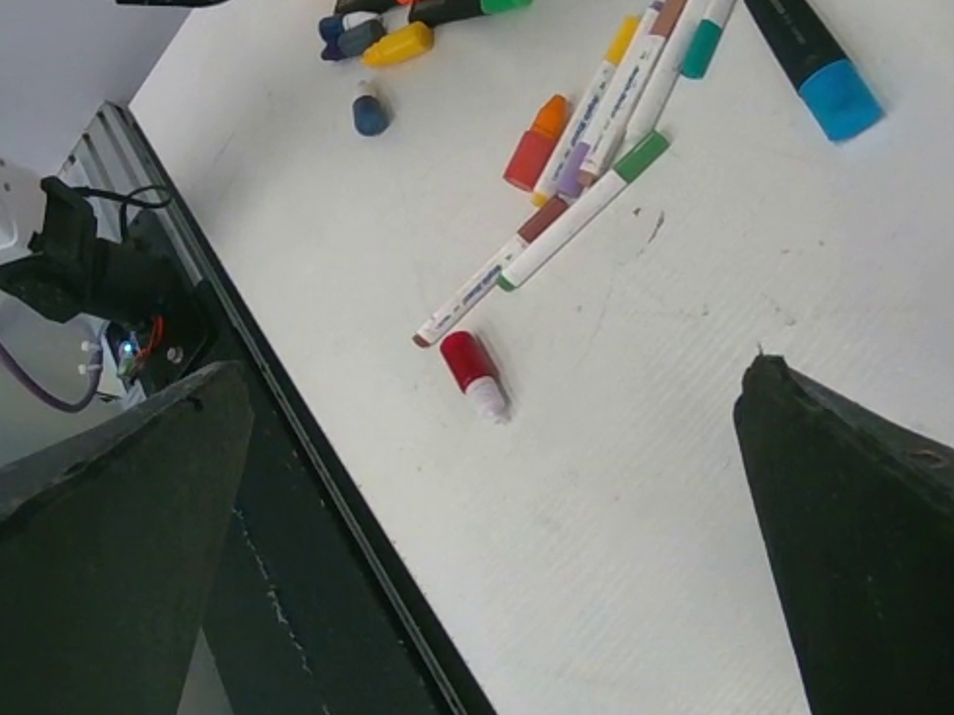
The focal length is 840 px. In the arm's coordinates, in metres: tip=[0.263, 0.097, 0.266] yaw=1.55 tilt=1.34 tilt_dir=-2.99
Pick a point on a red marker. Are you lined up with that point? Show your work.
Red marker: pixel (472, 369)
Where the gripper would land, going straight down: (863, 521)
Error right in the image ≈ -0.189 m
Error up in the image ≈ 0.093 m
Image right, in the arm's axes = (cos(yaw), sin(yaw)) = (cos(1.55), sin(1.55)) = (0.021, 1.000)
Image up, in the arm's axes = (-sin(yaw), cos(yaw)) = (-1.000, 0.021)
Move = error right × image right + error up × image up = -0.189 × (0.021, 1.000) + 0.093 × (-1.000, 0.021) = (-0.097, -0.187) m
New position = tip + move = (0.263, 0.097) + (-0.097, -0.187) = (0.166, -0.090) m
Distance to move = √((-0.097)² + (-0.187)²) = 0.211 m
Lined up (within 0.02 m)? 0.211 ≥ 0.02, so no
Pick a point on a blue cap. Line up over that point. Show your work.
Blue cap: pixel (840, 100)
Where the gripper would land, going straight down: (863, 521)
Error right in the image ≈ 0.024 m, ignoring height (the point only appears left of the landing spot because of the viewpoint)
Error up in the image ≈ 0.184 m
Image right, in the arm's axes = (cos(yaw), sin(yaw)) = (cos(1.55), sin(1.55)) = (0.021, 1.000)
Image up, in the arm's axes = (-sin(yaw), cos(yaw)) = (-1.000, 0.021)
Move = error right × image right + error up × image up = 0.024 × (0.021, 1.000) + 0.184 × (-1.000, 0.021) = (-0.183, 0.028) m
New position = tip + move = (0.263, 0.097) + (-0.183, 0.028) = (0.080, 0.125) m
Distance to move = √((-0.183)² + 0.028²) = 0.185 m
Lined up already (within 0.02 m)? 0.185 ≥ 0.02, so no
